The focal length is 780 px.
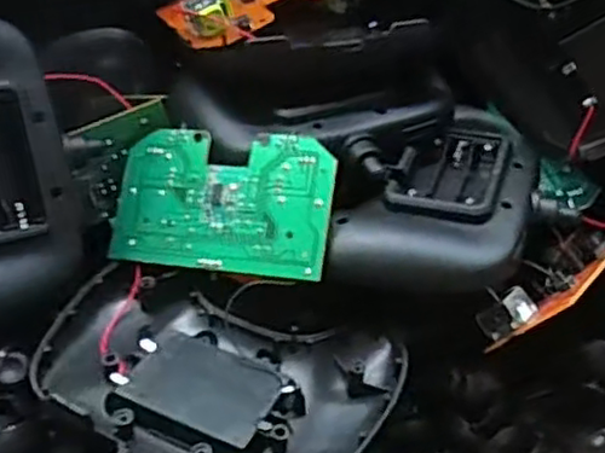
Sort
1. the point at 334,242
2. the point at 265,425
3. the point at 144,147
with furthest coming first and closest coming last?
the point at 144,147 → the point at 334,242 → the point at 265,425

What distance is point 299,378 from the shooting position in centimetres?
29.0

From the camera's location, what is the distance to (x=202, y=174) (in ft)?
1.030

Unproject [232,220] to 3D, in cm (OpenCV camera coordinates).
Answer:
(-2.7, -0.2, 30.5)

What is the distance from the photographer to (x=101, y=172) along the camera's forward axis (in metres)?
0.339

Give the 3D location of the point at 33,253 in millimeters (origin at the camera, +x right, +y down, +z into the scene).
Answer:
(-101, 10, 301)

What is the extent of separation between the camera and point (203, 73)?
14.19 inches

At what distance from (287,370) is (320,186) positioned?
0.227 ft

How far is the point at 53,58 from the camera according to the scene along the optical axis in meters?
0.340

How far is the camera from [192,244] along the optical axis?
30.9 centimetres

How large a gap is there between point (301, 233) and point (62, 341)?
98 millimetres

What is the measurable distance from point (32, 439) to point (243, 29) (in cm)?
18.0

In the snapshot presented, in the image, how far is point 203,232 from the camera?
309 millimetres

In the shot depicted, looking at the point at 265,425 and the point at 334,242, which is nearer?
the point at 265,425

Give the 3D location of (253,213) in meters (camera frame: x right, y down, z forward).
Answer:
(-0.019, -0.005, 0.303)

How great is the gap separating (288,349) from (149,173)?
0.093 meters

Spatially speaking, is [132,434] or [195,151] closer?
[132,434]

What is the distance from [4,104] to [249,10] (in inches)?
4.56

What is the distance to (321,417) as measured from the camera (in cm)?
28.0

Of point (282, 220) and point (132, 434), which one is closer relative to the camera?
point (132, 434)

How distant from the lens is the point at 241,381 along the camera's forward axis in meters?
0.281

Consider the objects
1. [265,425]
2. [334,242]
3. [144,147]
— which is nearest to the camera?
[265,425]
